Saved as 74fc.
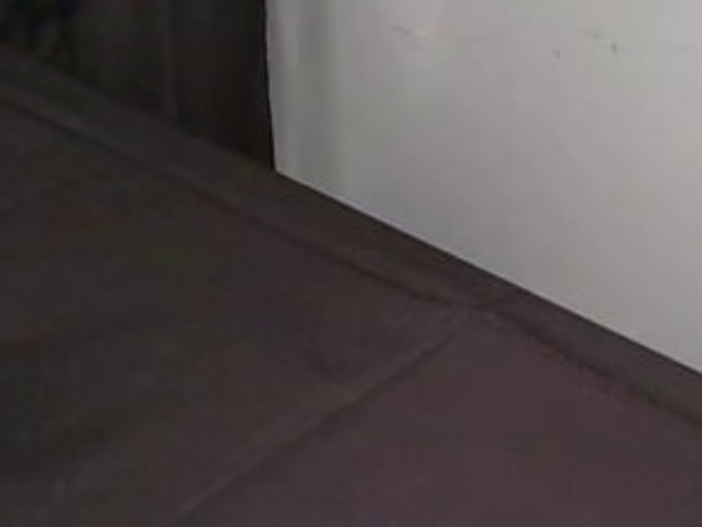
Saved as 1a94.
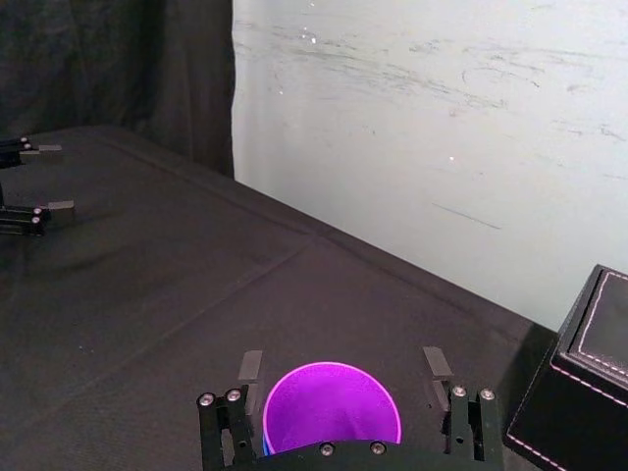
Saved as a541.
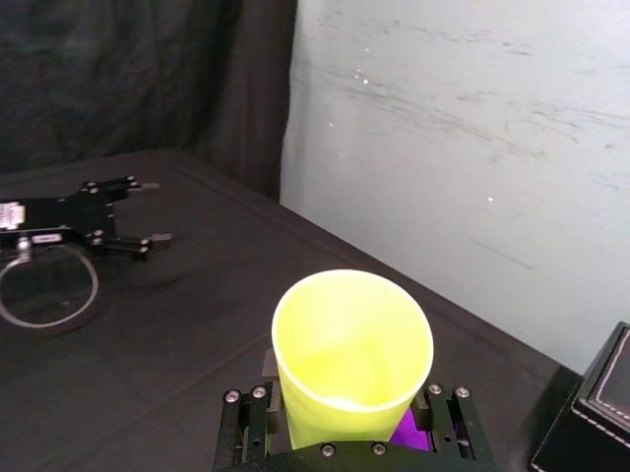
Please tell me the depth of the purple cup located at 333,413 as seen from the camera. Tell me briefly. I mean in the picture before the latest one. 23.3 cm, roughly.
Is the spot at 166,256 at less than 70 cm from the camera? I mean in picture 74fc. Yes.
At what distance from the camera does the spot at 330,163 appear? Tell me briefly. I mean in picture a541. Its depth is about 93.0 cm.
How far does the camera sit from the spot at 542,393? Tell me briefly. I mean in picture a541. 38.5 cm from the camera.
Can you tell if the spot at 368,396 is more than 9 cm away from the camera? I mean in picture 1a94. Yes.
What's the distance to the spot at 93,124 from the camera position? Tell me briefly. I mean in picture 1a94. Its depth is about 75.9 cm.
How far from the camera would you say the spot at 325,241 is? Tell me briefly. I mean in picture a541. Estimated at 59.3 cm.
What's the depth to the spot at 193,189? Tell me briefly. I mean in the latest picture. It's 70.5 cm away.
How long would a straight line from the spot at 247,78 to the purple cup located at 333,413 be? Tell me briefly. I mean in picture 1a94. My estimate is 81.1 cm.
